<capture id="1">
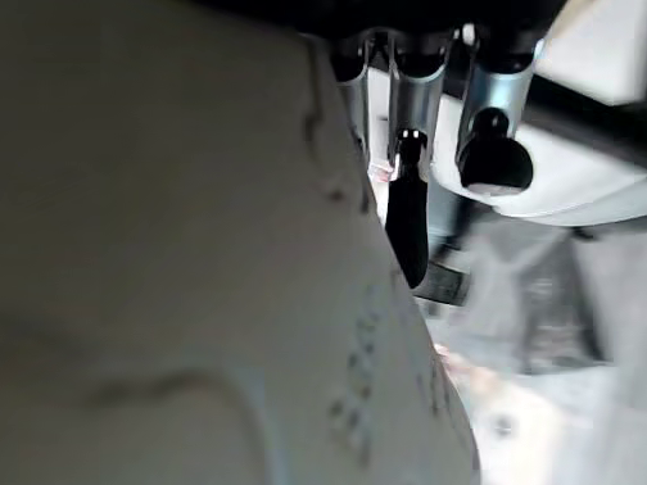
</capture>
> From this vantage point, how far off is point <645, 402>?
83.1 centimetres
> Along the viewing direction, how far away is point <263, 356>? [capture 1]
5.6 centimetres
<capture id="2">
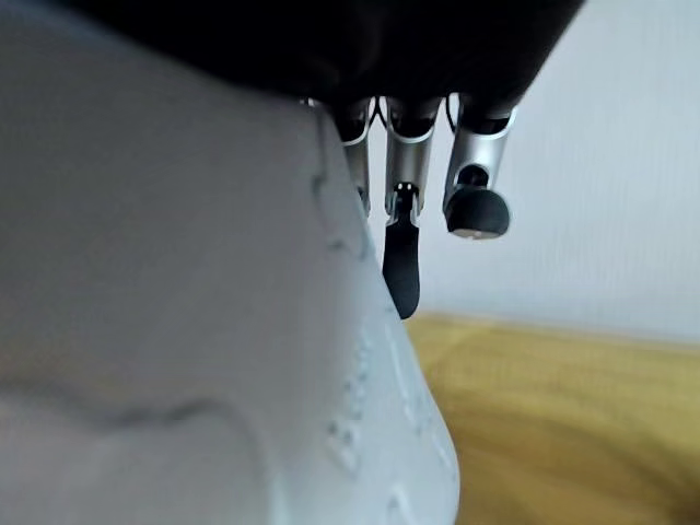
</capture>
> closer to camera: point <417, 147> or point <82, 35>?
point <82, 35>
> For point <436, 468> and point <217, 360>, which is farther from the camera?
point <436, 468>
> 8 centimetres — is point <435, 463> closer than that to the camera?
no
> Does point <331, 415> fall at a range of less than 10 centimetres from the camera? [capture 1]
yes
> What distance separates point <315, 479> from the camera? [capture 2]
8.0 centimetres
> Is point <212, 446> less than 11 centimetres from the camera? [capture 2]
yes
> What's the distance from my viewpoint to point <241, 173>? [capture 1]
5.5 centimetres
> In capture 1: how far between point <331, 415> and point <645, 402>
106.1 centimetres
